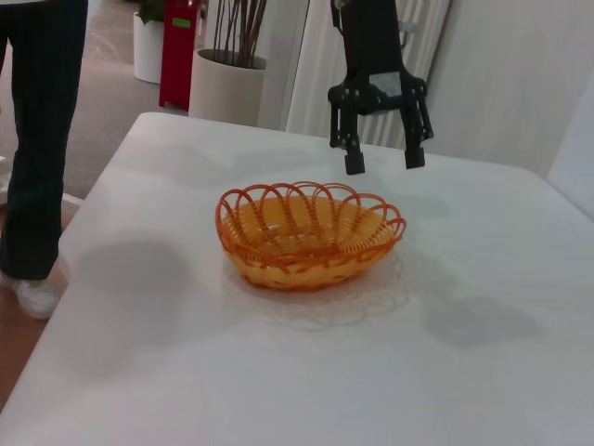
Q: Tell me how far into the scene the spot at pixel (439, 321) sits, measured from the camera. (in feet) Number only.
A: 1.5
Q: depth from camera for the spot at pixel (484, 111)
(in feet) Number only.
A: 4.4
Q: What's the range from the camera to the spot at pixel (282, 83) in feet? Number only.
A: 7.0
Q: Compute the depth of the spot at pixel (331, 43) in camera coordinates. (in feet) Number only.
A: 5.8
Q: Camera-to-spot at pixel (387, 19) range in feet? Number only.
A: 1.5
